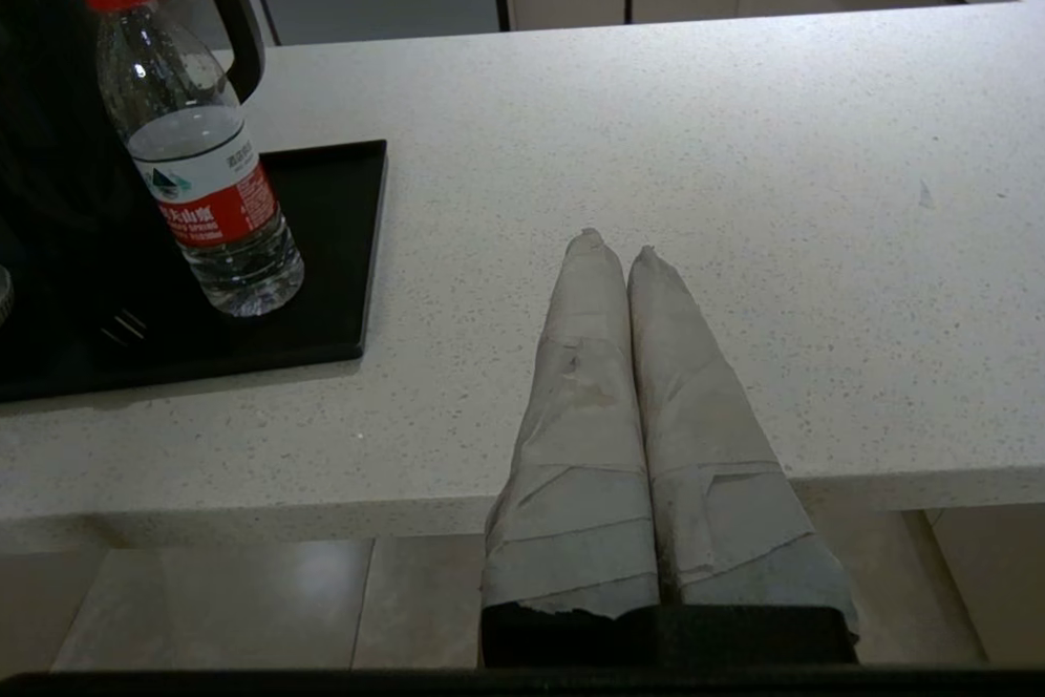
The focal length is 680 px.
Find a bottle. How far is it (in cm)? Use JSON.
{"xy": [173, 110], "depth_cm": 35.7}
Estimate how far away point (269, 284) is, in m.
0.436
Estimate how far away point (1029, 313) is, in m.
0.421
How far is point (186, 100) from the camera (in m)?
0.358
